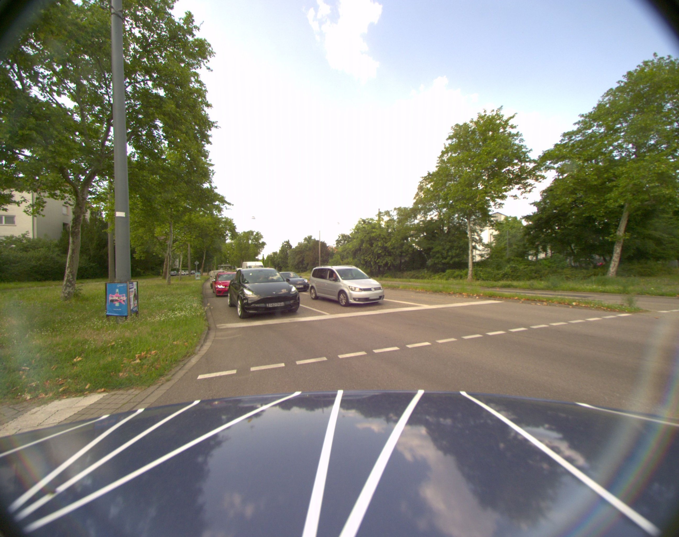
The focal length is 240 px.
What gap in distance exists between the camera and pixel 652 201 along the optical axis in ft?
47.4

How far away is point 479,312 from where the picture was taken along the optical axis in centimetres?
822

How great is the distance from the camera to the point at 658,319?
6930 millimetres

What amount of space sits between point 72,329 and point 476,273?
27.3m

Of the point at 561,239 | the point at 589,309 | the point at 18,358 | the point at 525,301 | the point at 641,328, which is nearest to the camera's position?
the point at 18,358

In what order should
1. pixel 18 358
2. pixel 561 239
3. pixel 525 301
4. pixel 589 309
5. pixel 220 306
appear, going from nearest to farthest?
pixel 18 358 < pixel 589 309 < pixel 525 301 < pixel 220 306 < pixel 561 239

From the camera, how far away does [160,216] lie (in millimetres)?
14696

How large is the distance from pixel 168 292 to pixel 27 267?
24032mm

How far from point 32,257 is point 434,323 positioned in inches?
1657

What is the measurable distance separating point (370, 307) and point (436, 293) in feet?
16.2

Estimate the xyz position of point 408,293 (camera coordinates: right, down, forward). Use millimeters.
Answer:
(3977, 1334, 14147)

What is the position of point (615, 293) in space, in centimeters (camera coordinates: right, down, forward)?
(1490, 122, 1291)

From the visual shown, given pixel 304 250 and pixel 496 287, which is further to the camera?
pixel 304 250

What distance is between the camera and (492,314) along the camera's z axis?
25.9 ft

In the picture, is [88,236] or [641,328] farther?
[88,236]

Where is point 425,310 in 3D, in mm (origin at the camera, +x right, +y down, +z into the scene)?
(3155, 1449, 8863)

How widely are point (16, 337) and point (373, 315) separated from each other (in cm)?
923

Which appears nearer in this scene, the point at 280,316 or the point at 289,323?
the point at 289,323

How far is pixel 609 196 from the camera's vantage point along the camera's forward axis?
48.4 ft

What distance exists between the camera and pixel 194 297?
13.3 meters

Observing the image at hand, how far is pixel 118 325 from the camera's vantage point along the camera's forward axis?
6.24 metres

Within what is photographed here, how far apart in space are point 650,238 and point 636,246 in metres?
4.19

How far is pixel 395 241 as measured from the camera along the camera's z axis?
32777 millimetres
